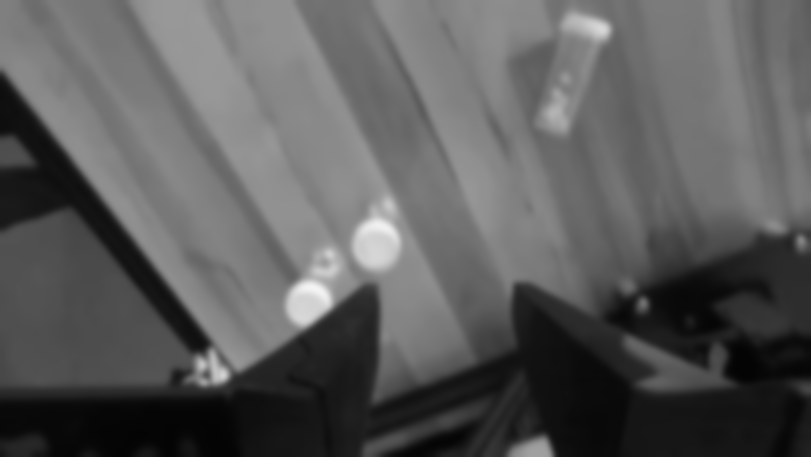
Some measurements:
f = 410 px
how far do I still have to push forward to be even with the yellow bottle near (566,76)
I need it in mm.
About 180 mm
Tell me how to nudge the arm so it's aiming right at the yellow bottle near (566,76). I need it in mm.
Right 85 mm / up 55 mm
